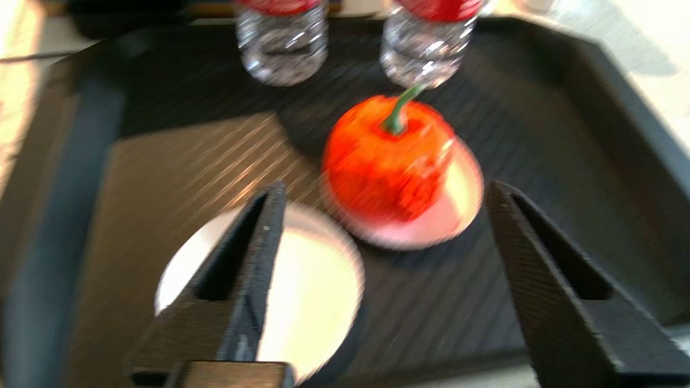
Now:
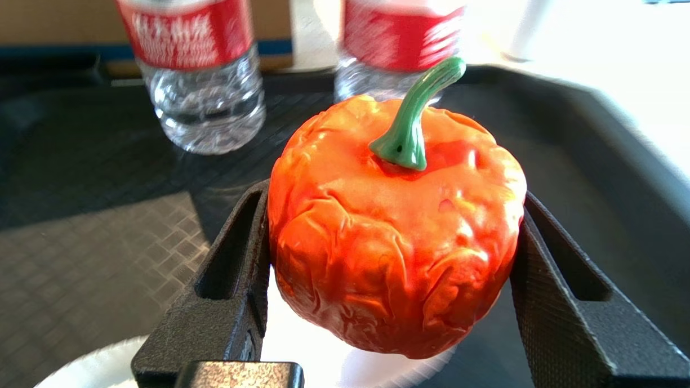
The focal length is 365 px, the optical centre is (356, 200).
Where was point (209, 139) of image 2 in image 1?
[281, 73]
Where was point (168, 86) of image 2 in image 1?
[252, 26]
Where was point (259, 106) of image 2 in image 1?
[322, 48]
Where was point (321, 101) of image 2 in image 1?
[370, 41]
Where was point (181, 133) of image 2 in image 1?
[262, 67]
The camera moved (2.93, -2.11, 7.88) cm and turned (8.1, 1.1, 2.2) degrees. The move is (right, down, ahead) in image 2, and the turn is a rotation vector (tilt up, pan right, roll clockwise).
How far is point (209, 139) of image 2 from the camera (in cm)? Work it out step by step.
Same point in image 1: (281, 73)
Lens distortion: small
With the camera's turn undone = (281, 73) rotated by (-8.1, -1.1, -2.2) degrees = (273, 131)
Parallax in x = 273 − 209 = 64 px
Pixels from centre = 273 − 356 = -83 px
Depth = (focal length × move right − pixels from centre × move ahead) / parallax = (365 × 2.93 − (-83) × 7.88) / 64 = (1069.45 − (-654.04)) / 64 = 1723.49 / 64 = 26.9 cm
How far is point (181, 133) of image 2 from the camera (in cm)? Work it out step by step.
Same point in image 1: (262, 67)
Lens distortion: small
With the camera's turn undone = (262, 67) rotated by (-8.1, -1.1, -2.2) degrees = (254, 126)
Parallax in x = 254 − 181 = 73 px
Pixels from centre = 254 − 356 = -102 px
Depth = (focal length × move right − pixels from centre × move ahead) / parallax = (365 × 2.93 − (-102) × 7.88) / 73 = (1069.45 − (-803.76)) / 73 = 1873.21 / 73 = 25.7 cm
